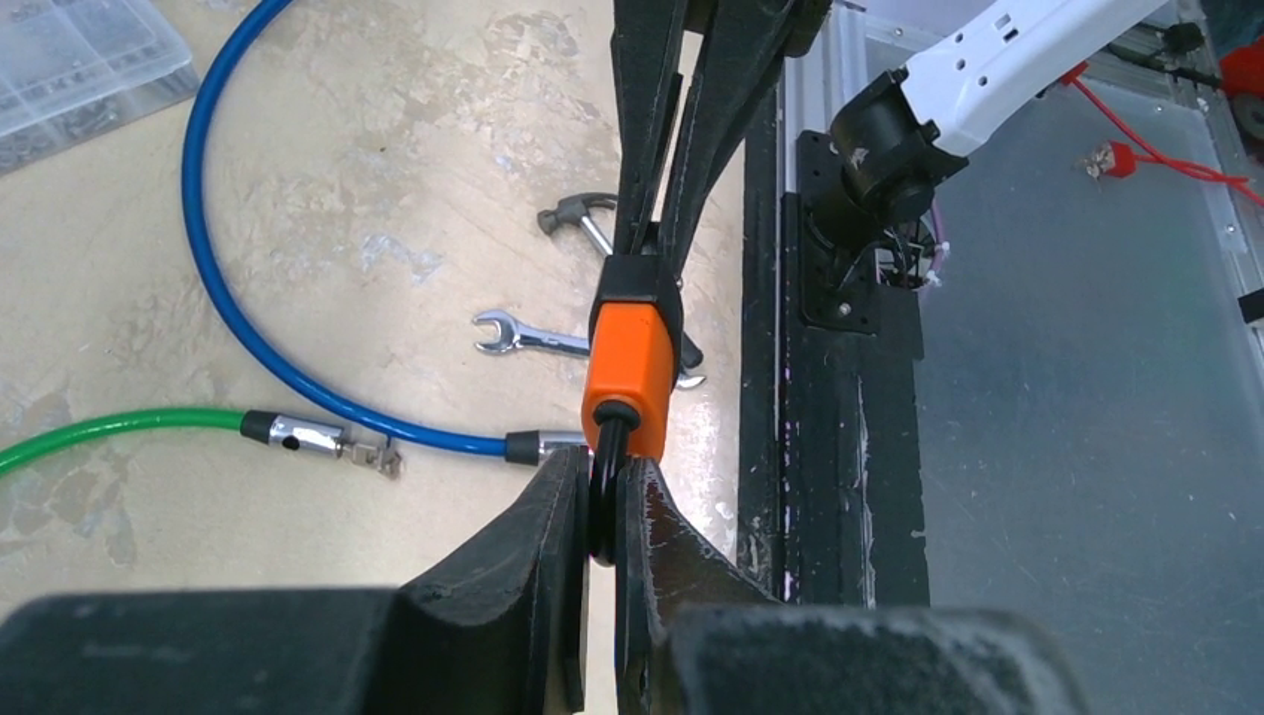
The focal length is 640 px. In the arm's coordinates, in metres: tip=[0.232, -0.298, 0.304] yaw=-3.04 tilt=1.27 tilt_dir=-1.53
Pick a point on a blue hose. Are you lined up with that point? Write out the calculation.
Blue hose: at (458, 443)
Where the gripper would land, going straight down: (536, 582)
Error right in the image ≈ -0.057 m
Error up in the image ≈ 0.082 m
Image right, in the arm's axes = (cos(yaw), sin(yaw)) = (cos(-3.04), sin(-3.04)) = (-0.995, -0.101)
Image up, in the arm's axes = (-sin(yaw), cos(yaw)) = (0.101, -0.995)
Move = error right × image right + error up × image up = -0.057 × (-0.995, -0.101) + 0.082 × (0.101, -0.995) = (0.065, -0.076) m
New position = tip + move = (0.232, -0.298) + (0.065, -0.076) = (0.297, -0.374) m
Length of the move = √(0.065² + (-0.076)²) = 0.100 m
Lined up (within 0.02 m)? 0.100 ≥ 0.02, so no
